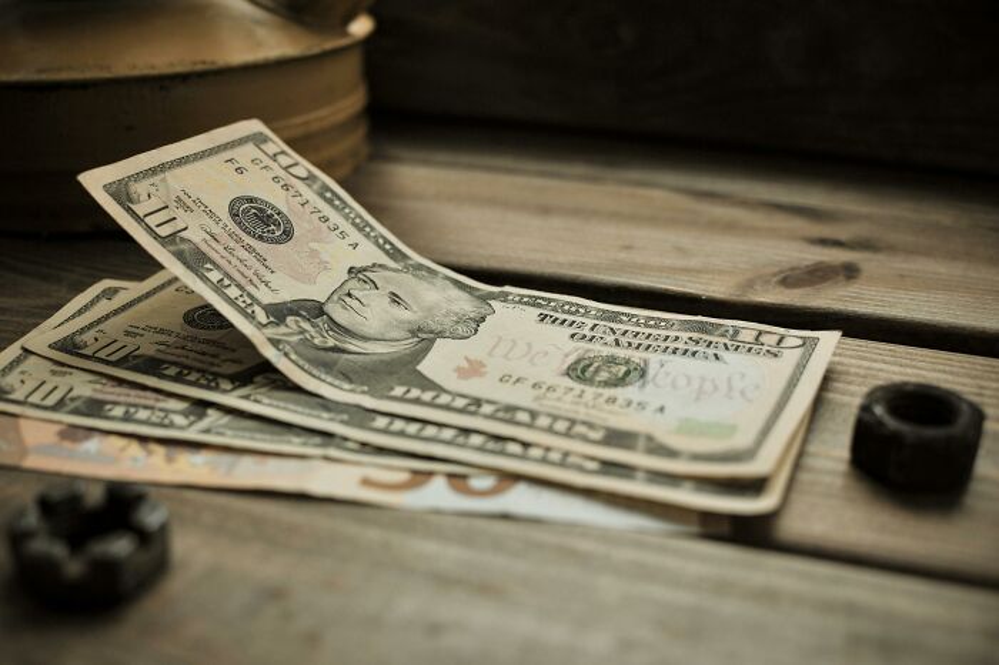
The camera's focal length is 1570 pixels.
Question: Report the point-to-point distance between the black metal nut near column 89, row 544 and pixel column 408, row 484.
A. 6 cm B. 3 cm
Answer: A

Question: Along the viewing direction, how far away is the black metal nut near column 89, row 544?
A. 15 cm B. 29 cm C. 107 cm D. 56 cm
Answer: B

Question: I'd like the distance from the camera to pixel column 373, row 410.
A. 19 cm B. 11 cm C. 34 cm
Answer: C

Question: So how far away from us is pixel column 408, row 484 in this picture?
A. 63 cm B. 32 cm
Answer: B

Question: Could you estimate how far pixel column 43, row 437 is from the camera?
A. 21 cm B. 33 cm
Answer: B

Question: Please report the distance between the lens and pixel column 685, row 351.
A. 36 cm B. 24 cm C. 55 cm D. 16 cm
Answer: A

